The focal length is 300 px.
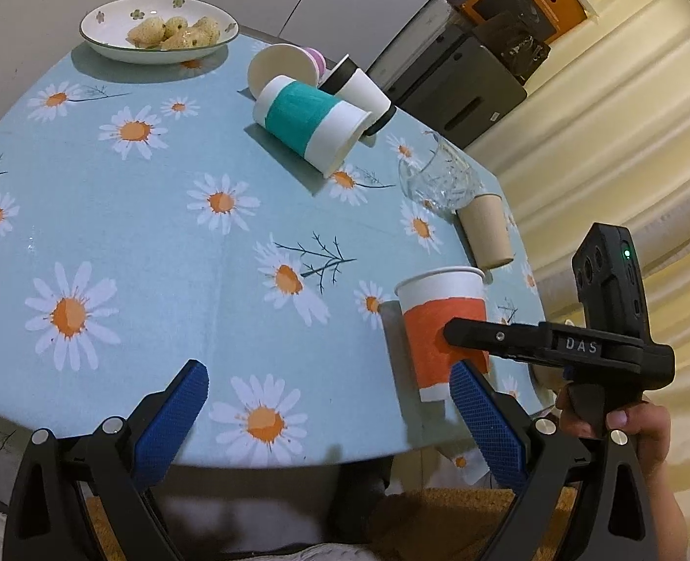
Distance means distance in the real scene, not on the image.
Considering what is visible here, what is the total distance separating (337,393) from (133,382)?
0.131 meters

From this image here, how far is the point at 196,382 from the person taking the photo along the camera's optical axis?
0.098 metres

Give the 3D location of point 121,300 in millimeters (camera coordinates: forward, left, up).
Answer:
(140, 129, -12)

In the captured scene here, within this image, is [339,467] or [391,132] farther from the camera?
[339,467]

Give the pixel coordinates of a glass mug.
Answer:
[442, 181]

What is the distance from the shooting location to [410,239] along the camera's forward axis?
0.315 m

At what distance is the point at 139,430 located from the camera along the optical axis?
0.204 ft

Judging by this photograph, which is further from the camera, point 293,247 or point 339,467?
point 339,467

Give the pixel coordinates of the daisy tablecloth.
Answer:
[157,224]

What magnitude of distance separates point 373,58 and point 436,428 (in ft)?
5.359

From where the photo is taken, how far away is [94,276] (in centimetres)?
13.4

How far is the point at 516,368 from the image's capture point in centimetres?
34.8

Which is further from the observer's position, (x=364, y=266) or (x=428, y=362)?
(x=364, y=266)

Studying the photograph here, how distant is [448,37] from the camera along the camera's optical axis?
0.889 m

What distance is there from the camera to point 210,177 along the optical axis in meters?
0.207

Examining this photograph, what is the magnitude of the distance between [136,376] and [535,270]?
43.28 inches

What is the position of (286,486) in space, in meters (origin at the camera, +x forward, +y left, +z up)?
(0.500, 0.113, -0.416)

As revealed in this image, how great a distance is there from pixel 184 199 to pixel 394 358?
0.661 feet

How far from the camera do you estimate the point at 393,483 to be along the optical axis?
0.619 meters
